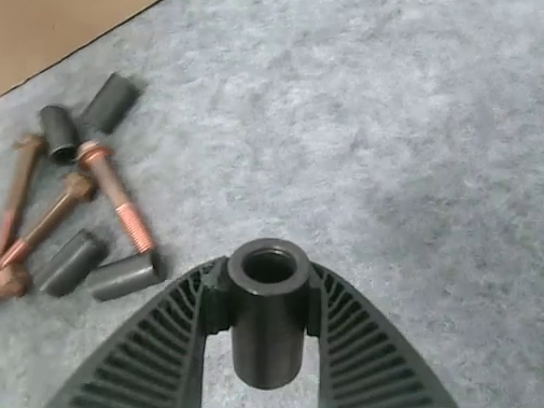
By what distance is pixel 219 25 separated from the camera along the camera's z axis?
0.298 meters

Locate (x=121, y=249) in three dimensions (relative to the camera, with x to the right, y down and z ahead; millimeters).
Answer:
(-80, 24, 263)

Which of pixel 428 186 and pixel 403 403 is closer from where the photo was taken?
pixel 403 403

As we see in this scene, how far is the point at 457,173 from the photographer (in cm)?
22.5

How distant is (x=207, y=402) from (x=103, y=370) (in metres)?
0.147

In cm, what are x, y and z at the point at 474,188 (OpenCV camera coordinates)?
(9.3, -0.7, 22.0)

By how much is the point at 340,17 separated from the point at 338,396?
235 millimetres

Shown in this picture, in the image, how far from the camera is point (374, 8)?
10.59 inches

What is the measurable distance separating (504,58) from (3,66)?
28.4cm

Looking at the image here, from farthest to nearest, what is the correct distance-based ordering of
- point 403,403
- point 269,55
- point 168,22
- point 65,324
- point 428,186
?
1. point 168,22
2. point 269,55
3. point 65,324
4. point 428,186
5. point 403,403

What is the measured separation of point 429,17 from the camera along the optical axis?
0.843 ft

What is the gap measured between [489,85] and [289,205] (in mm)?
115

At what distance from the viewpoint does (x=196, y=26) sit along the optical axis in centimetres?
30.2

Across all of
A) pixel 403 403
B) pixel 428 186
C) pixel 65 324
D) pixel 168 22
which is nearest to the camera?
pixel 403 403

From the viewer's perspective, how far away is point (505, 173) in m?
0.218

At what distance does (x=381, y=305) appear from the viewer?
0.706 feet

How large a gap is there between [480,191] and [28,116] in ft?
0.893

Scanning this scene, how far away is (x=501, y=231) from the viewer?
21.1cm

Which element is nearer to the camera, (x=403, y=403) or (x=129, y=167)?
(x=403, y=403)

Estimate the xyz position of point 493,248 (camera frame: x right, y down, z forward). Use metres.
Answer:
(0.097, 0.019, 0.209)

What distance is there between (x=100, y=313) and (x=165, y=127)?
0.350ft

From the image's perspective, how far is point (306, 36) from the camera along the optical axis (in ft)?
0.905

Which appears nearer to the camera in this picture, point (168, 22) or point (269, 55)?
point (269, 55)
